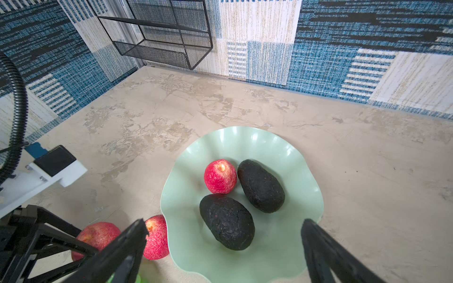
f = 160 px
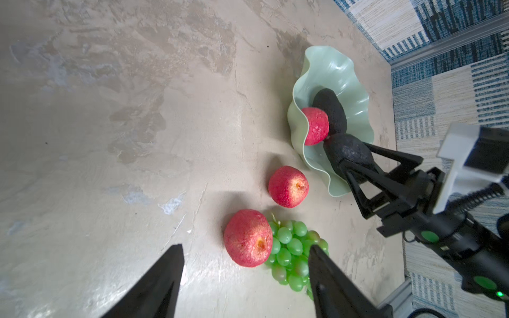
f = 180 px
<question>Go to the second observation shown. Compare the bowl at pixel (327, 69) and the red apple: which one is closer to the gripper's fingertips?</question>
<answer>the red apple</answer>
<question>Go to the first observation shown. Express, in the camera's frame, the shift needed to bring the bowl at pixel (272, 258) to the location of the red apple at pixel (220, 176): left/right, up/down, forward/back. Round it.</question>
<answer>left 6 cm, up 8 cm, forward 6 cm</answer>
